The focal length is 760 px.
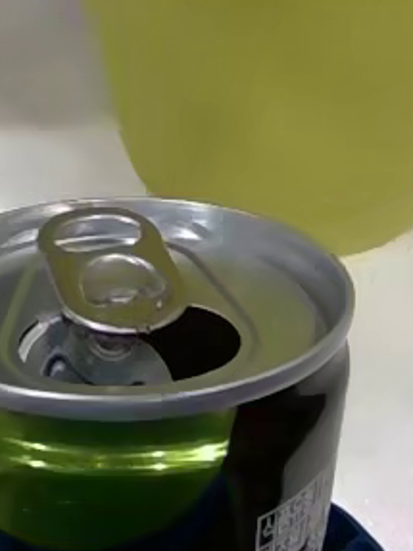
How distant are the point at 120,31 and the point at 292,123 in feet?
0.185

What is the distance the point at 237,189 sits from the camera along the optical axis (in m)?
0.241

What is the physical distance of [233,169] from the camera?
23.1cm

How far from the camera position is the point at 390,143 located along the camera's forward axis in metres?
0.200

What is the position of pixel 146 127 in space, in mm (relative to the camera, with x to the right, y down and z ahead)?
(-20, -50, 253)

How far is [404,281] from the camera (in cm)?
30.2

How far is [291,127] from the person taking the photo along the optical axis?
7.81 inches

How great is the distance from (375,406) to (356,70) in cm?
15.1

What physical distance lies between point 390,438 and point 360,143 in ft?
0.409

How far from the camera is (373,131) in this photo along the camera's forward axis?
19.3 cm

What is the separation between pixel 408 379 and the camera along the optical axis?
0.946 feet

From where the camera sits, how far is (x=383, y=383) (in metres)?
0.287

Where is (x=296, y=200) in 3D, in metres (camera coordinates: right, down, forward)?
(0.028, -0.023, 0.239)

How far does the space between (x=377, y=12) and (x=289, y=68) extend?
0.095 ft

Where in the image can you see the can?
[121,486]

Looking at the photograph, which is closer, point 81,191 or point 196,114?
point 196,114
